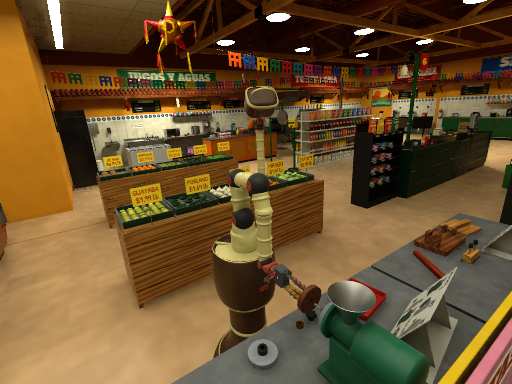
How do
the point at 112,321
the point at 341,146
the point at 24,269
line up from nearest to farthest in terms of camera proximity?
the point at 112,321 < the point at 24,269 < the point at 341,146

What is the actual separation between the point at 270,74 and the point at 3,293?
11.768 metres

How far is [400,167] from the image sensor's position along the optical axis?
16.226 ft

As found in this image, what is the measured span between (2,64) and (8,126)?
0.991 metres

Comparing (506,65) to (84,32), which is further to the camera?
(506,65)

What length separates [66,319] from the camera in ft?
8.089

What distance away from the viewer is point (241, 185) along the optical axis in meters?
1.340

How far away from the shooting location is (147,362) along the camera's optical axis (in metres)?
1.995

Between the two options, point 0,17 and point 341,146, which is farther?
point 341,146

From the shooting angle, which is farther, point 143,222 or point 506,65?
point 506,65

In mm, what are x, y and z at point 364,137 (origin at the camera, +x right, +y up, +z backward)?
(1785, 897, -4370)

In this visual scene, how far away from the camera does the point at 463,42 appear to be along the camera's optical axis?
914.3 cm

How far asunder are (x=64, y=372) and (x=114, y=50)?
355.83 inches

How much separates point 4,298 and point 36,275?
0.402 metres

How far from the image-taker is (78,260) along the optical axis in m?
3.470

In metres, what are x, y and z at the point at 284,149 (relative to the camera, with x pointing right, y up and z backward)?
(0.576, 0.859, -5.367)

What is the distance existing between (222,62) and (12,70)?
7570 mm

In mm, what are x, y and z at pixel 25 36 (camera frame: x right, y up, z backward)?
(-4000, 2698, -4609)

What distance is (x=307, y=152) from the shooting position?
7758 mm

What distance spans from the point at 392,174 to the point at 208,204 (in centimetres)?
384.2

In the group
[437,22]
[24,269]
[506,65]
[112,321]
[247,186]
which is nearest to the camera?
[247,186]

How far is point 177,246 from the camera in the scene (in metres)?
2.599

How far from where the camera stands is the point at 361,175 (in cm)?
457.1
